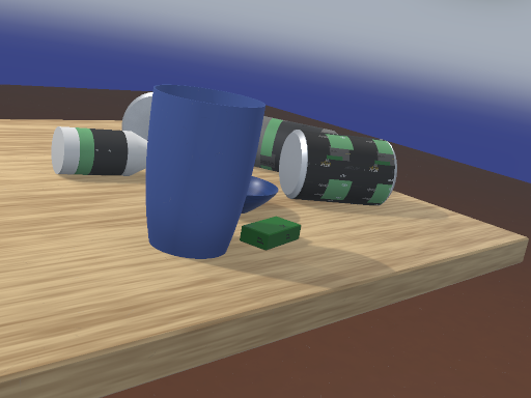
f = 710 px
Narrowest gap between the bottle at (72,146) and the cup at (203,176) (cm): 14.0 centimetres
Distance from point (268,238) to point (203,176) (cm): 9.6 centimetres
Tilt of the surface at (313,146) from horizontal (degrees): 45 degrees
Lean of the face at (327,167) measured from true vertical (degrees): 13 degrees
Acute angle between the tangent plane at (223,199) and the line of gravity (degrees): 6 degrees
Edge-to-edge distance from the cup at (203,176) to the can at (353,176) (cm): 15.3 centimetres
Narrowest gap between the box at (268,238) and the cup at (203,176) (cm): 1.5 centimetres
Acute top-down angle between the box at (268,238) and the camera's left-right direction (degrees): 57 degrees
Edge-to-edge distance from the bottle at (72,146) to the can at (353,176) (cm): 12.9 centimetres
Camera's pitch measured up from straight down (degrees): 75 degrees
